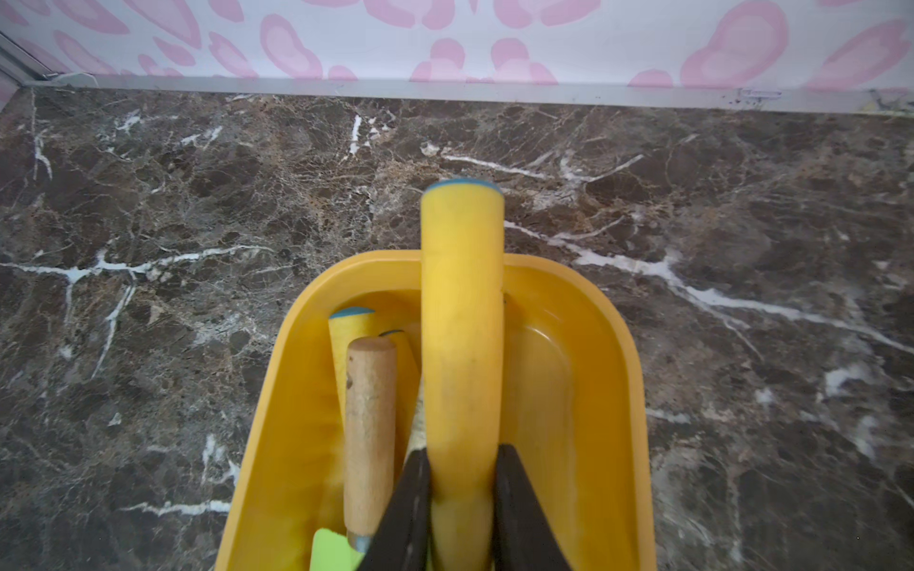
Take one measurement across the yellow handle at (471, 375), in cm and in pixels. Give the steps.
True size ≈ 2.1 cm
Endpoints: (422, 375), (501, 375)
Size in the image = 501 - 422 = 79 px
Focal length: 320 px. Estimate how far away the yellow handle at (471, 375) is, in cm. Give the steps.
Distance from the camera = focal length * true size / size in the image = 320 * 2.1 / 79 = 8.5 cm
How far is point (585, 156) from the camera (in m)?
0.235
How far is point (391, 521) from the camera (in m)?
0.071
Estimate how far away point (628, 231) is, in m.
0.212
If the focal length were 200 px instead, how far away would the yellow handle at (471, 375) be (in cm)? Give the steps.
Distance from the camera = focal length * true size / size in the image = 200 * 2.1 / 79 = 5.3 cm
